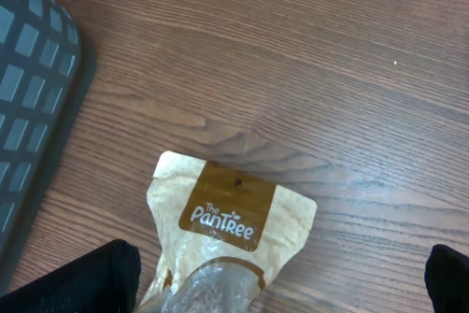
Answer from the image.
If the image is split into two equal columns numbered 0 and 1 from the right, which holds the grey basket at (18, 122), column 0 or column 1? Column 1
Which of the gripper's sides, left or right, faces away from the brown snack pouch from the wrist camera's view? Right
